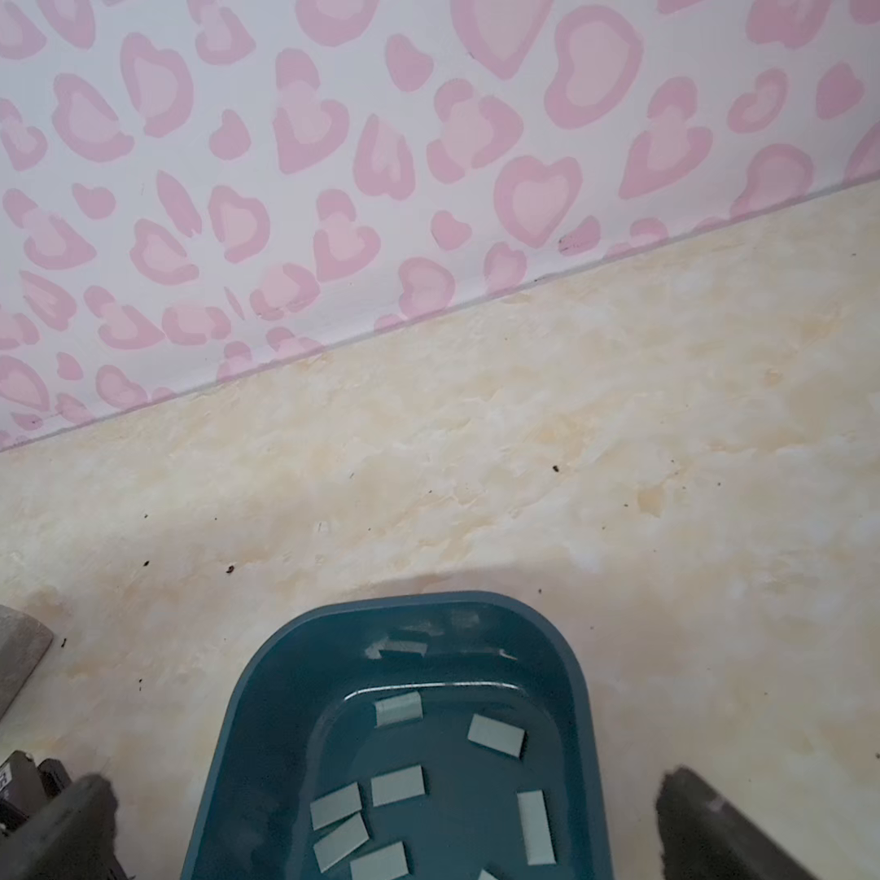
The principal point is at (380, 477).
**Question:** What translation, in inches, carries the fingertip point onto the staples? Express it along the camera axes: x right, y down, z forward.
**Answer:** [0.3, 3.4, 6.8]

